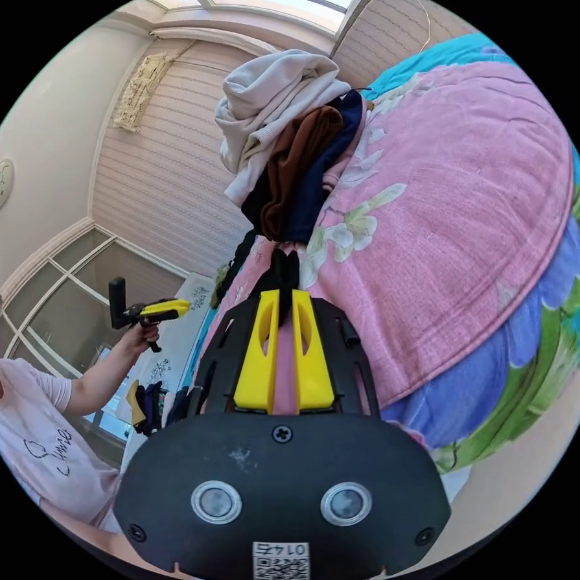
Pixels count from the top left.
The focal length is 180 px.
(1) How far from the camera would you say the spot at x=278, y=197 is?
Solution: Estimated at 26.5cm.
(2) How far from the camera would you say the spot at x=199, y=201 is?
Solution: Estimated at 171.3cm.
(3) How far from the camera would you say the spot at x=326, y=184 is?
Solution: Estimated at 23.6cm.
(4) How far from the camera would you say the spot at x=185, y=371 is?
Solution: Estimated at 138.5cm.
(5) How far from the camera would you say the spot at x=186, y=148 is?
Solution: Estimated at 132.4cm.
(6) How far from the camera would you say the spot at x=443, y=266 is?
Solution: Estimated at 7.2cm.
